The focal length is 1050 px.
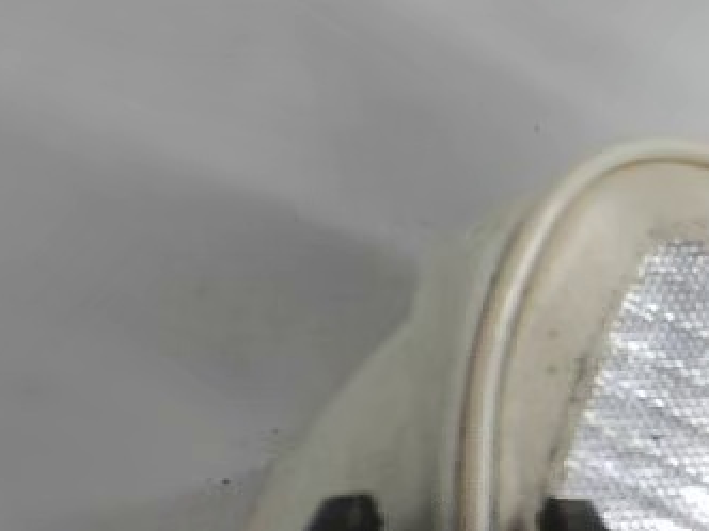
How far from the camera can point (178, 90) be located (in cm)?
28.6

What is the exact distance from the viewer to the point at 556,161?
30.2 cm

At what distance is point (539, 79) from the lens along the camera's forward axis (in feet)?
1.028

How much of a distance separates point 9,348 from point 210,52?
0.320 ft

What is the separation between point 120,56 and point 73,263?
0.201ft

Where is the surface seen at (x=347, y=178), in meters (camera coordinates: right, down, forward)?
(-0.002, -0.024, 0.285)

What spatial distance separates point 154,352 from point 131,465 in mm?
28

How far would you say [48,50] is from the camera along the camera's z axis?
28.3cm

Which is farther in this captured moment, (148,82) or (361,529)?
(148,82)

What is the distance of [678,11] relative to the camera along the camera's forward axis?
13.26 inches

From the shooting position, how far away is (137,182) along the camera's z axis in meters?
0.273

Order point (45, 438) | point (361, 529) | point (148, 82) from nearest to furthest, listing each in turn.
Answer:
point (361, 529) → point (45, 438) → point (148, 82)

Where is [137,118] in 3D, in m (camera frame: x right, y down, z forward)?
(-0.056, -0.038, 0.280)

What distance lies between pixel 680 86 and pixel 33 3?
19.0 centimetres

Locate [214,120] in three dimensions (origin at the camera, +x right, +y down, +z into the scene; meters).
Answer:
(-0.037, -0.039, 0.284)

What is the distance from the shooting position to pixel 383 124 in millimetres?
295

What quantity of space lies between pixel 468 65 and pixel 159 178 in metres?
0.098

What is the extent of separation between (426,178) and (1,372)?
0.393 feet

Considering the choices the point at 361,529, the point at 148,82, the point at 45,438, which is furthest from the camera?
the point at 148,82

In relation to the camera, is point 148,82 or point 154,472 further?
point 148,82

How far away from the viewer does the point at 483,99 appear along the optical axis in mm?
306

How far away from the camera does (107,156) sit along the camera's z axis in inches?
10.78
